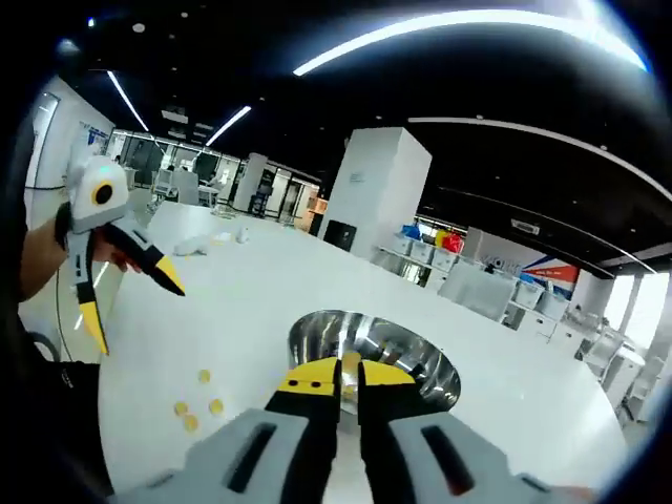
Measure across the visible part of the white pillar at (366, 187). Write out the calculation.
Physical size ~ 139.3 cm
Edges: (336, 177), (417, 204)
Apparent size = sqrt((417 - 336)**2 + (204 - 177)**2) = 85 px
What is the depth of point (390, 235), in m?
3.236
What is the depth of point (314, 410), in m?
0.062
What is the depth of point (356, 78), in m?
2.164
